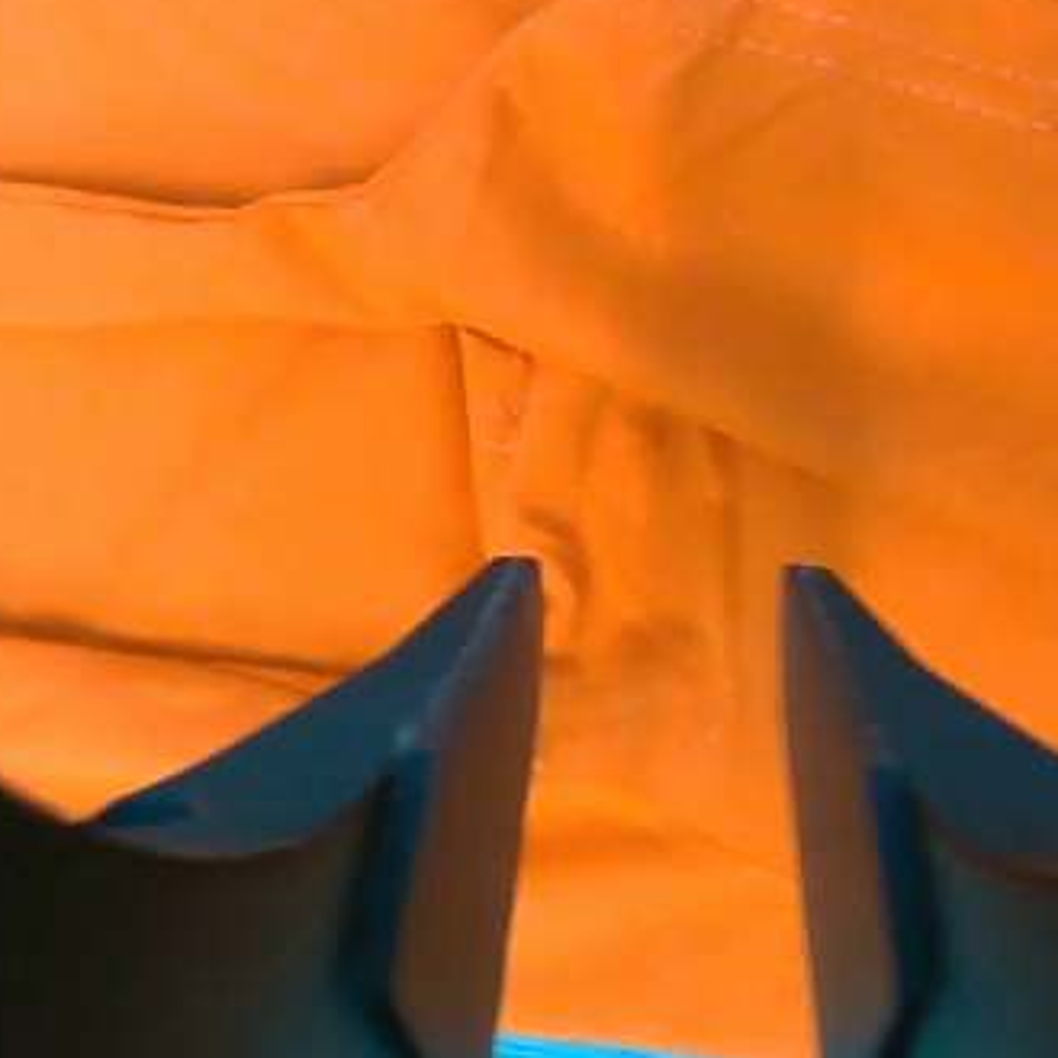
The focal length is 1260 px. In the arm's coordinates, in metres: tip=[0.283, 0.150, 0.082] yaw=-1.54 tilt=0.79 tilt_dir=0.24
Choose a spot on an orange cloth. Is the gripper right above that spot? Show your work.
Orange cloth: pixel (1046, 152)
Spot straight below the gripper: (734, 513)
Offset right in the image ≈ 0.046 m
Offset up in the image ≈ 0.057 m
Image right, in the arm's axes = (cos(yaw), sin(yaw)) = (cos(-1.54), sin(-1.54)) = (0.031, -1.000)
Image up, in the arm's axes = (-sin(yaw), cos(yaw)) = (1.000, 0.031)
Move = offset right * image right + offset up * image up = 0.046 * (0.031, -1.000) + 0.057 * (1.000, 0.031) = (0.058, -0.044) m
Goal = tip + move = (0.283, 0.150) + (0.058, -0.044) = (0.341, 0.106) m
Length of the move = sqrt(0.058^2 + (-0.044)^2) = 0.073 m
Lined up (within 0.02 m)? 0.073 >= 0.02, so no
